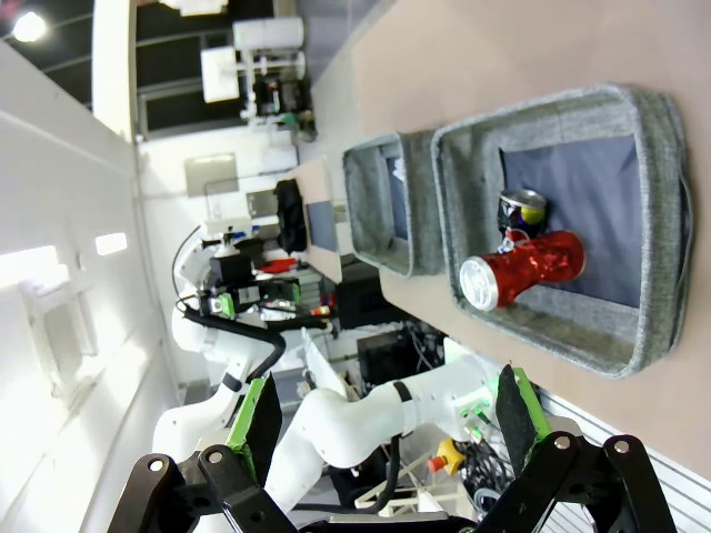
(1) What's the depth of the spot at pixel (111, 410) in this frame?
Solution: Around 280 centimetres
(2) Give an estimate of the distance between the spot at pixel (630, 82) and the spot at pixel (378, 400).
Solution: Around 70 centimetres
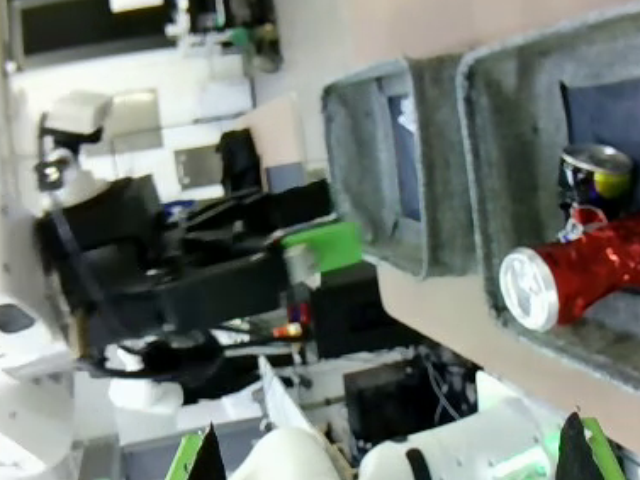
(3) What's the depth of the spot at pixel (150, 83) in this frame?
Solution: Around 546 centimetres
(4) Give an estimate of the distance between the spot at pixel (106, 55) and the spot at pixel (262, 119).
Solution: Around 379 centimetres
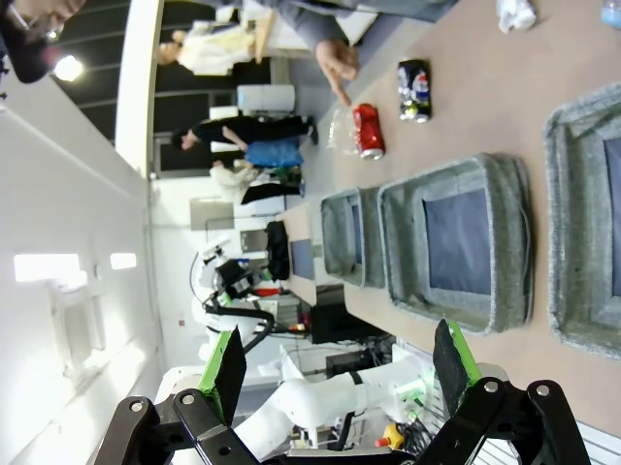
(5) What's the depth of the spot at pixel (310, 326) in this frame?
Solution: Around 199 centimetres
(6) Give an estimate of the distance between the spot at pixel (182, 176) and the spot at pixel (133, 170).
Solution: Around 103 centimetres
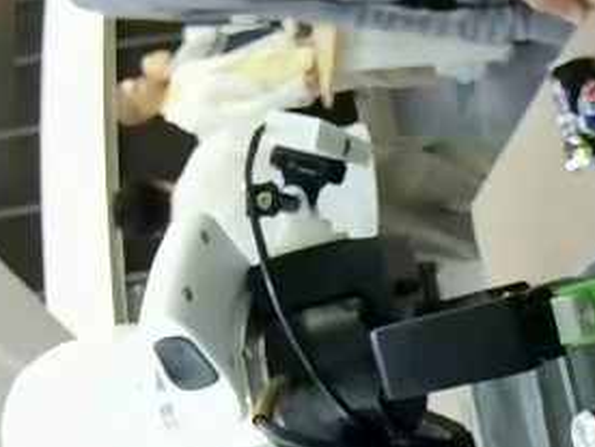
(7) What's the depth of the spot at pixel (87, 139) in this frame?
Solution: Around 660 centimetres
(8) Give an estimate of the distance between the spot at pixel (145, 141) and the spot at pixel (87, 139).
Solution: Around 55 centimetres
